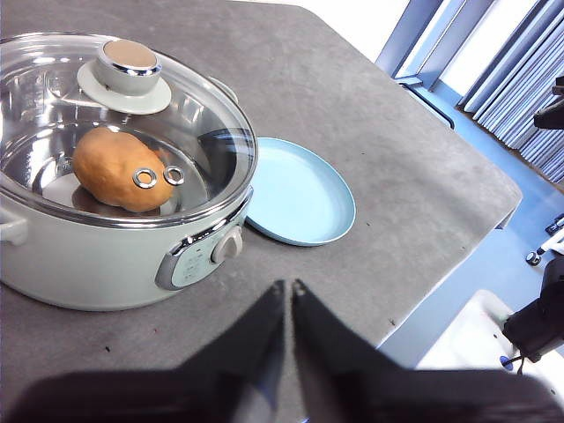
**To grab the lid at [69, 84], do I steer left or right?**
left

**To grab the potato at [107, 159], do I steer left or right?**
left

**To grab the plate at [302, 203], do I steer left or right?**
right

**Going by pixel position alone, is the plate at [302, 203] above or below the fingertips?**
above

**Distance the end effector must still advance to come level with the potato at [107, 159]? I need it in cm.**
23.1 centimetres

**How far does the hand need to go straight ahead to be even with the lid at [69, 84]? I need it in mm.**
291 millimetres

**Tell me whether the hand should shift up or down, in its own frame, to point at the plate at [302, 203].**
down

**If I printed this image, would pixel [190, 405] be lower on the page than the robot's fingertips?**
yes

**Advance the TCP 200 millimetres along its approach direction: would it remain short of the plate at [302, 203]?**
yes

